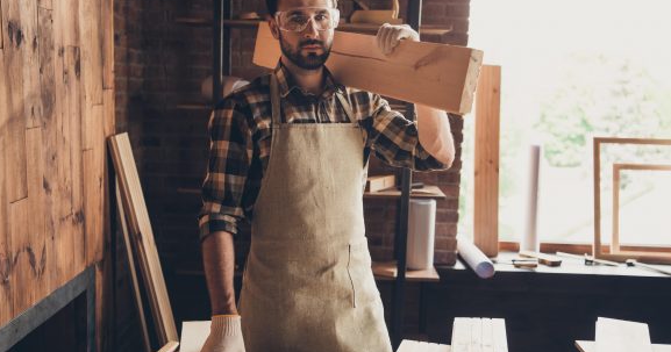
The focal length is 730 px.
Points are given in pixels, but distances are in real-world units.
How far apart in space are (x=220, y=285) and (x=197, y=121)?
2147mm

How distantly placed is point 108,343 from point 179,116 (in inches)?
47.4

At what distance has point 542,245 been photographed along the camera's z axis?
4174 mm

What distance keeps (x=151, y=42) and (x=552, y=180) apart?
7.65 ft

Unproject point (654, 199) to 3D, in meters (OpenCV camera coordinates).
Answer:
(1.76, 0.13, 4.04)

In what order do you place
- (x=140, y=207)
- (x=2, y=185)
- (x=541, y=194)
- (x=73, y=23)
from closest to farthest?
(x=2, y=185)
(x=73, y=23)
(x=140, y=207)
(x=541, y=194)

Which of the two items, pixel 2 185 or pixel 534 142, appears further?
pixel 534 142

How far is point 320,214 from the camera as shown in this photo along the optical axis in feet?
6.60

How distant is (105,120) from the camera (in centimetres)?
319

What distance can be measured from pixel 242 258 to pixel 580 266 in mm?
1797

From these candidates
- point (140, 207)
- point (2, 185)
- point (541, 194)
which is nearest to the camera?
point (2, 185)

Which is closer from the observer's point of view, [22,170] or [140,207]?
[22,170]

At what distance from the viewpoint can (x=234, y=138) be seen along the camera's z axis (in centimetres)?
189

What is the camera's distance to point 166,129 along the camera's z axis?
385 centimetres

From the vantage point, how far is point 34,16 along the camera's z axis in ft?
7.91

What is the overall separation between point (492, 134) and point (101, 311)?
7.05 feet

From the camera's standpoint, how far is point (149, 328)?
360 cm

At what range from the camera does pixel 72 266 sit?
2.85m

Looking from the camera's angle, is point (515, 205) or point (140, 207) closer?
point (140, 207)

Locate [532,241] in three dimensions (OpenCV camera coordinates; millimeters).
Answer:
(1083, 359, 4038)

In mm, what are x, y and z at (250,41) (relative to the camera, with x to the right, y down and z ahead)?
(-437, -695, 3781)

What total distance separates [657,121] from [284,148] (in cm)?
286

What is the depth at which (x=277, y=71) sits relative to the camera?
202 centimetres
